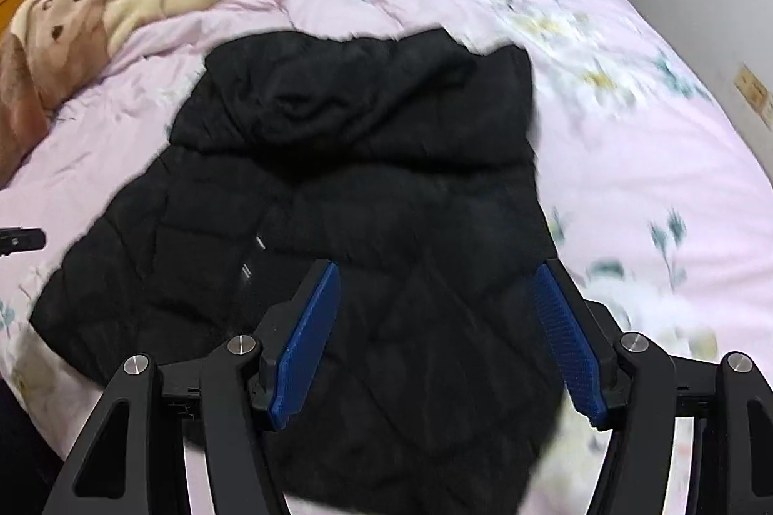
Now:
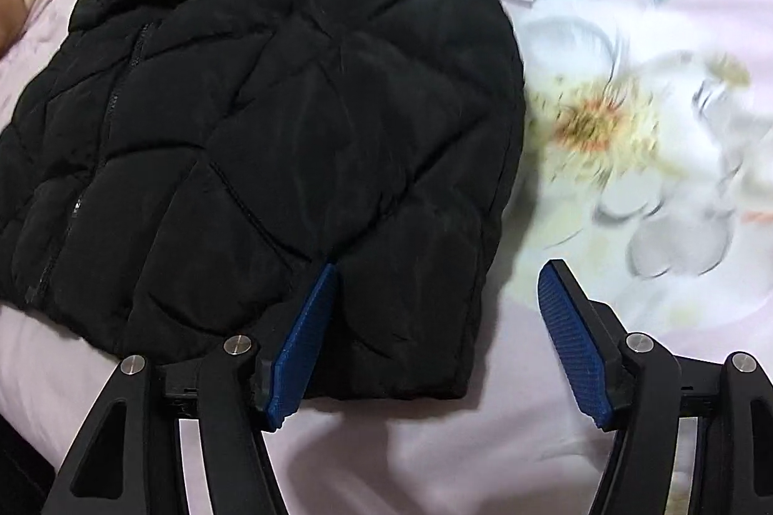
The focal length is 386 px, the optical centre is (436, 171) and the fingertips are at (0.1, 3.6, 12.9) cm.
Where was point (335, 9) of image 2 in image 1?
[448, 273]
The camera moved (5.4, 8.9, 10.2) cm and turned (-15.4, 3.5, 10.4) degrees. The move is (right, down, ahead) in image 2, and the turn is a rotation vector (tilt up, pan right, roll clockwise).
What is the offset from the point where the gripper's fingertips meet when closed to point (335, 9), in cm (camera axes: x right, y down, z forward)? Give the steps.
In image 1: (448, 273)
Lens distortion: too large to triangulate
Depth by eye: about 19.3 cm
Right of the camera: about -5.5 cm
Down from the camera: about -8.8 cm
From the fingertips = (right, down, depth) - fingertips = (-5.5, -8.8, 19.3) - (0.1, 3.6, 12.9) = (-5.6, -12.4, 6.4) cm
Would closing now pinch that exact spot? no
